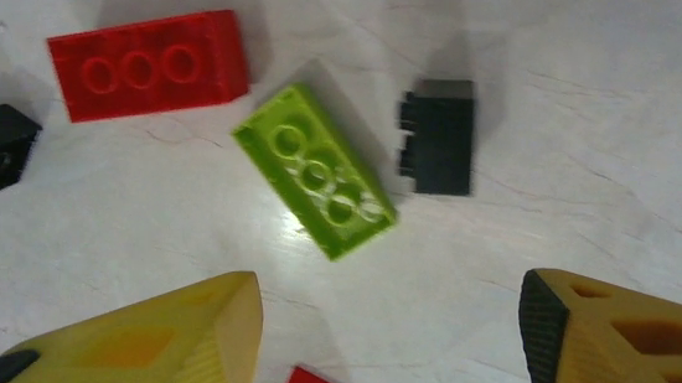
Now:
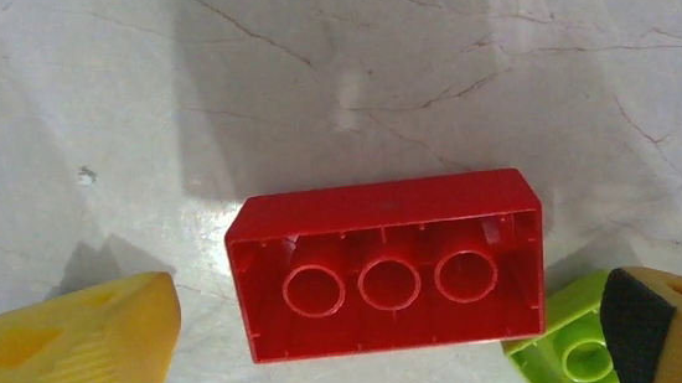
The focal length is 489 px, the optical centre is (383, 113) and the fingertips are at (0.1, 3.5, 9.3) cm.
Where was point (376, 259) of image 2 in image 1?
[129, 53]
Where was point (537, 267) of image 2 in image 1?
[216, 57]
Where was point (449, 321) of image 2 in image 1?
[176, 96]
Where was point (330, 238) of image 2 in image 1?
[103, 40]
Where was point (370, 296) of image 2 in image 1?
[129, 79]
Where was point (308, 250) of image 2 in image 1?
[96, 51]
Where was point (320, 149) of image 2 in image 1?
[126, 4]
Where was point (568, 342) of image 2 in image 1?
[269, 127]
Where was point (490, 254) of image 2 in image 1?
[192, 50]
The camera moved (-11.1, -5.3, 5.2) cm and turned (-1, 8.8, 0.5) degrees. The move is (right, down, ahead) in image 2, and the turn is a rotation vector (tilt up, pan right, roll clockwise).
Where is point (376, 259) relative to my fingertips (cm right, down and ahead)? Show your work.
Same point in image 1: (129, 53)
Lens distortion: small
Corrected for the turn = (129, 53) rotated by (1, -8.8, -0.5) degrees = (23, 41)
Shift in x = 23 - 376 = -353 px
Pixels from centre = 23 - 383 = -360 px
Depth = (focal length · move right - pixels from centre · move ahead) / shift = (489 · (-11.1) - (-360) · 5.2) / (-353) = (-5427.9 - (-1872)) / (-353) = -3555.9 / (-353) = 10.1 cm
Right of the camera = (x - centre x) · depth / focal length = (376 - 383) · 10.1 / 489 = -0.1 cm
Down from the camera = (y - centre y) · depth / focal length = (259 - 113) · 10.1 / 489 = 3.0 cm
Offset = (right, down, depth) - fingertips = (-0.1, 3.0, 10.1) - (0.1, 3.5, 9.3) = (-0.2, -0.5, 0.8) cm
Would closing now pinch that exact spot? maybe
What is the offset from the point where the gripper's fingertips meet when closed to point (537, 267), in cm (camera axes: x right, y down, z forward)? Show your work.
Same point in image 1: (216, 57)
Lens distortion: small
Corrected for the turn = (216, 57) rotated by (1, -8.8, -0.5) degrees = (126, 46)
Shift in x = 126 - 537 = -411 px
Pixels from centre = 126 - 383 = -257 px
Depth = (focal length · move right - pixels from centre · move ahead) / shift = (489 · (-11.1) - (-257) · 5.2) / (-411) = (-5427.9 - (-1336.4)) / (-411) = -4091.5 / (-411) = 10.0 cm
Right of the camera = (x - centre x) · depth / focal length = (537 - 383) · 10.0 / 489 = 3.1 cm
Down from the camera = (y - centre y) · depth / focal length = (267 - 113) · 10.0 / 489 = 3.1 cm
Offset = (right, down, depth) - fingertips = (3.1, 3.1, 10.0) - (0.1, 3.5, 9.3) = (3.0, -0.4, 0.7) cm
Would closing now pinch that exact spot? maybe
